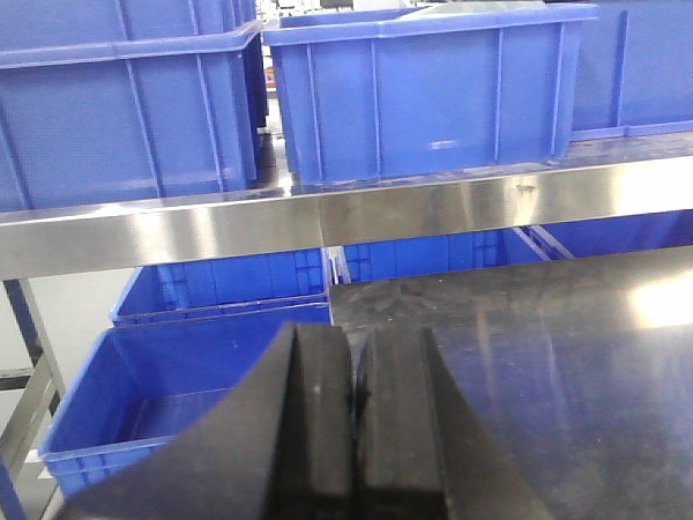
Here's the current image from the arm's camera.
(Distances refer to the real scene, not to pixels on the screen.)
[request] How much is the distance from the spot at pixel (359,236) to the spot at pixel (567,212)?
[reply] 8.7 inches
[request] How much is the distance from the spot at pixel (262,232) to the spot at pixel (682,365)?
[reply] 15.4 inches
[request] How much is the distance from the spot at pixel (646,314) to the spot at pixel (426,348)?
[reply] 19.2 inches
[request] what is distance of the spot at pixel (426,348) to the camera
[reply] 4.2 inches
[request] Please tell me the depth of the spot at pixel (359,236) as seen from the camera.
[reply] 23.6 inches
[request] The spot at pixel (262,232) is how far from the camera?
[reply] 23.4 inches
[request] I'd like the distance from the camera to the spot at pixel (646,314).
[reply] 20.5 inches
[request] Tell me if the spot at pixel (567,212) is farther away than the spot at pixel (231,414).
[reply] Yes
